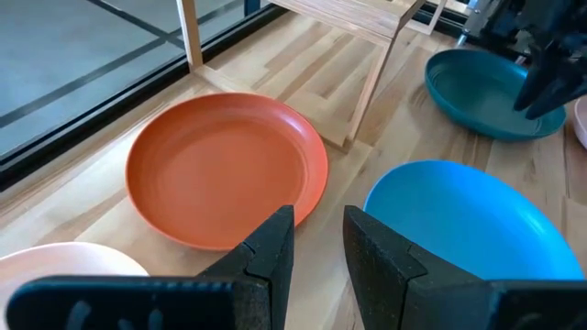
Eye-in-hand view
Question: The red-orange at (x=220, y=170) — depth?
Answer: 32.1 cm

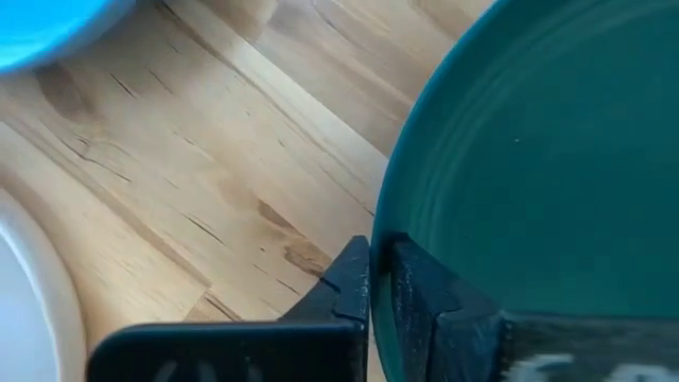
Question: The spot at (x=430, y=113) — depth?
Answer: 10.3 cm

